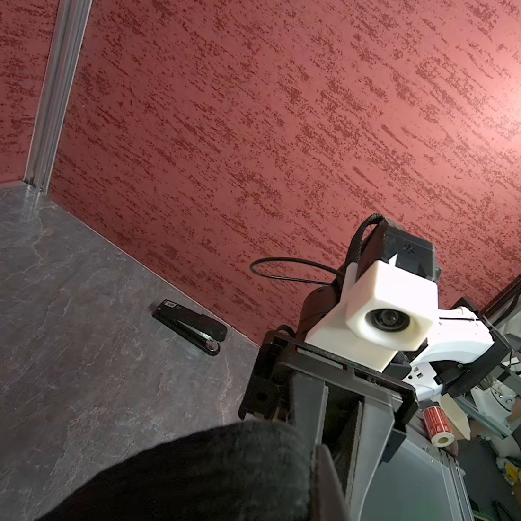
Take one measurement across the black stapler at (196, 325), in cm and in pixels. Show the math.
True span ≈ 13.9 cm
Edges: (161, 302), (219, 341)
Apparent span = √((219 − 161)² + (341 − 302)²) = 70 px
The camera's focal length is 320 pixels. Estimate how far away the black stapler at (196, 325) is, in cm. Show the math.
Depth = focal length × true span / apparent span = 320 × 13.9 / 70 = 63.5 cm
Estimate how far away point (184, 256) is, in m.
0.785
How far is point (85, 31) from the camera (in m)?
0.623
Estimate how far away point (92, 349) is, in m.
0.536
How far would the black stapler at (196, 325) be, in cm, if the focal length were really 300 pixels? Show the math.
Depth = focal length × true span / apparent span = 300 × 13.9 / 70 = 59.6 cm
